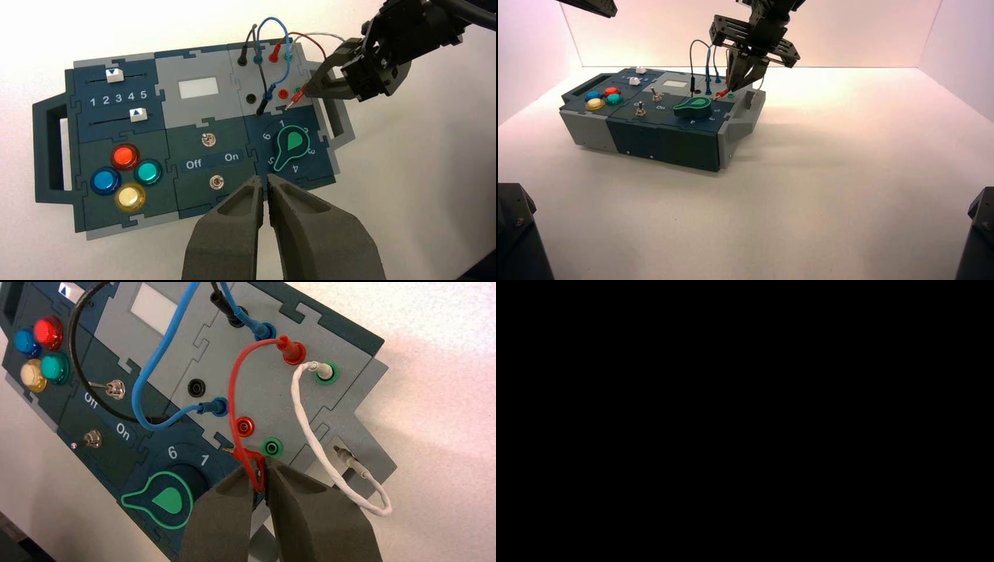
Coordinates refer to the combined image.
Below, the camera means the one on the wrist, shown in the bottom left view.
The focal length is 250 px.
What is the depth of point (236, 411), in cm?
17.0
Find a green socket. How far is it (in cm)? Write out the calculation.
Position in the image: (271, 447)
Endpoints: (262, 444), (282, 449)
Size in pixels = sqrt((282 - 262)^2 + (449 - 444)^2) = 21 px
Real size: about 1.4 cm
Distance from the camera = focal length * real size / size in pixels = 250 * 1.4 / 21 = 16.7 cm
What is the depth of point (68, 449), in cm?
37.3
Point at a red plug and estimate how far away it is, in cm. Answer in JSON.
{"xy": [290, 349], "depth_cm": 13.1}
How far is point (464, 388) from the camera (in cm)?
19.1
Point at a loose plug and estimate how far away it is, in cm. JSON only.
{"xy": [351, 460], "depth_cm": 14.5}
